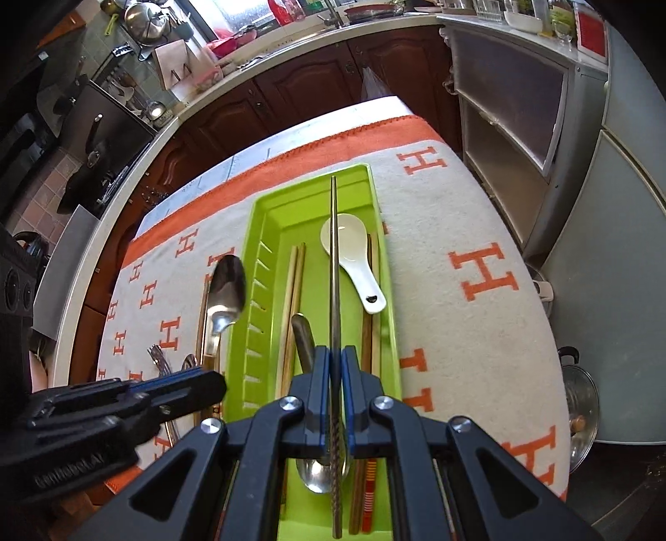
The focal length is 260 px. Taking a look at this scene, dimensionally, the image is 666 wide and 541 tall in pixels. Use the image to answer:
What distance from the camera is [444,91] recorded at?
72.9cm

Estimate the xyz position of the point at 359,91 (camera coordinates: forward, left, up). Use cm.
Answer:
(75.6, -9.8, 74.4)

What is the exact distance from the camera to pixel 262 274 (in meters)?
0.22

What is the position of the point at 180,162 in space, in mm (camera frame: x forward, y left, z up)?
(761, 584, 477)

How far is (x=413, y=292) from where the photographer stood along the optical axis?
0.19 m

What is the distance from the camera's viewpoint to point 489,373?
14.2cm

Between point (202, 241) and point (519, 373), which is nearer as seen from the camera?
point (519, 373)

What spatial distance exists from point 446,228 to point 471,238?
2.5cm

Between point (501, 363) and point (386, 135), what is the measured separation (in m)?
0.30

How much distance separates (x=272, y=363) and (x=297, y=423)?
134mm

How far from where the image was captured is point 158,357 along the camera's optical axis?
0.838 feet

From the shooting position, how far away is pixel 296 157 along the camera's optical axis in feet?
1.10

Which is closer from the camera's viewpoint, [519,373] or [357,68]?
[519,373]

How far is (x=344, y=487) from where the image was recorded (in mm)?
138

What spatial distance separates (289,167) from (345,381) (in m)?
0.32

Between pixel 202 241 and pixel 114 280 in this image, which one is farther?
pixel 114 280

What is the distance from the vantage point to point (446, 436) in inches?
2.58
